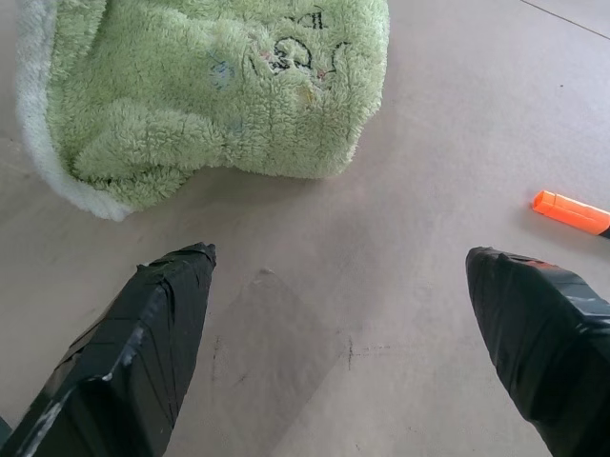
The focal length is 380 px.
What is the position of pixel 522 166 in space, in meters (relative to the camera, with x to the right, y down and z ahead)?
(0.109, -0.031, 0.182)

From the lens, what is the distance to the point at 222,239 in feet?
0.483

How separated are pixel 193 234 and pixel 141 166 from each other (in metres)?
0.032

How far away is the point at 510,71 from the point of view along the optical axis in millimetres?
219

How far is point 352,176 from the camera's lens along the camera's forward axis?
16.9 centimetres

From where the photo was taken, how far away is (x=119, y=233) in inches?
5.65

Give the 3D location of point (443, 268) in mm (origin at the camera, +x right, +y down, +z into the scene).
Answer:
(58, 16, 151)

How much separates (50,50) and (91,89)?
0.62 inches

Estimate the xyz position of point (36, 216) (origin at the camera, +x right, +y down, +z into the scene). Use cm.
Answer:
(-10.3, -0.5, 14.5)

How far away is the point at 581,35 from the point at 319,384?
28.1 cm

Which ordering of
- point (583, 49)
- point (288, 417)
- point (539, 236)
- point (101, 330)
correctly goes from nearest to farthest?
point (101, 330)
point (288, 417)
point (539, 236)
point (583, 49)

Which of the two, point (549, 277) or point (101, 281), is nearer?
point (549, 277)

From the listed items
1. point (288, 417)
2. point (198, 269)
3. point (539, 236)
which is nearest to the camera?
point (198, 269)

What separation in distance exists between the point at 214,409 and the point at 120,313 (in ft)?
0.230

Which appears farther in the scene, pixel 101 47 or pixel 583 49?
pixel 583 49

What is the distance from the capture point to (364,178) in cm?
16.9

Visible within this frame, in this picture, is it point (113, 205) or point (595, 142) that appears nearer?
point (113, 205)

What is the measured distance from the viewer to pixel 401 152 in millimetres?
180

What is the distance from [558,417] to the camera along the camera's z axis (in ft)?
0.211

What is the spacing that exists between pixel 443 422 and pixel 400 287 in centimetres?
4.8

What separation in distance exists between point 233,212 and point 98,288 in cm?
5.7

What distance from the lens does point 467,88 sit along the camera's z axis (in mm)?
209

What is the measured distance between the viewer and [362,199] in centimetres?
16.4
